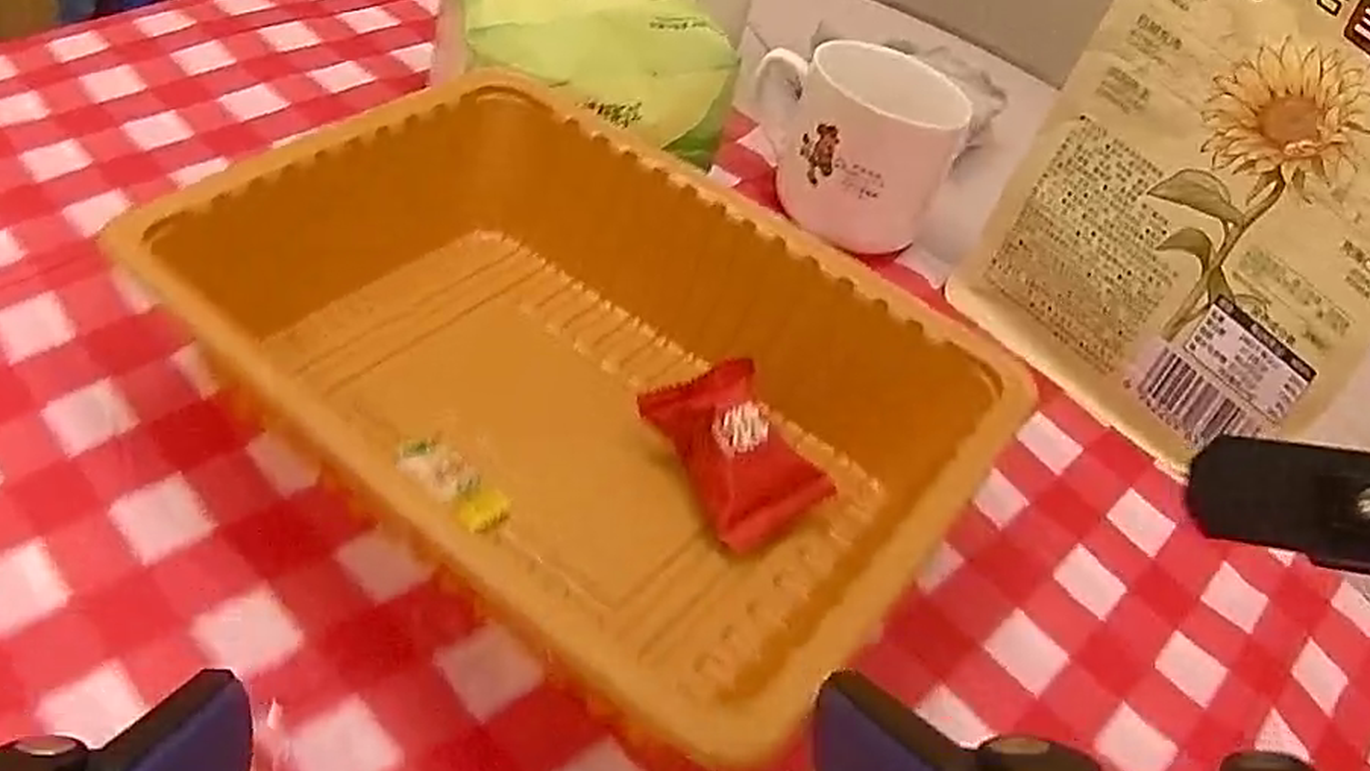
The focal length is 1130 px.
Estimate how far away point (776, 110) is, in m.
0.553
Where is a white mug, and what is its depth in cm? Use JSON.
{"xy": [871, 135], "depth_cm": 50.0}
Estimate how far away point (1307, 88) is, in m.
0.408
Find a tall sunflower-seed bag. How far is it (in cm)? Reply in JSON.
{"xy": [1276, 114], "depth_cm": 41.8}
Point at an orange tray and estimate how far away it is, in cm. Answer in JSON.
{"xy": [468, 264], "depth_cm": 49.0}
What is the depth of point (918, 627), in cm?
38.9
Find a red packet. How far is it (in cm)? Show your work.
Pixel: (754, 484)
Opposite edges: (693, 379), (786, 527)
Span in the image = √((786 − 693)² + (527 − 379)²) = 175 px
Actual span ≈ 6.4 cm
Distance from the camera = focal length × actual span ÷ span in the image = 1130 × 6.4 ÷ 175 = 41.3 cm
